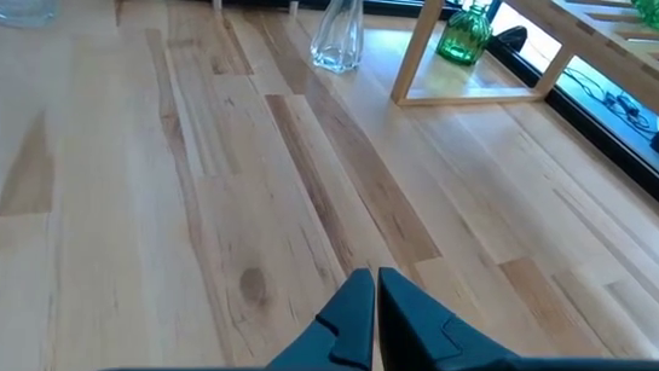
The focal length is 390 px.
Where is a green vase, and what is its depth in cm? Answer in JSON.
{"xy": [466, 36], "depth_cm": 56.5}
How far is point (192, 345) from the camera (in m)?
0.23
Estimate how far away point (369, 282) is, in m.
0.09
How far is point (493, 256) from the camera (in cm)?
33.2
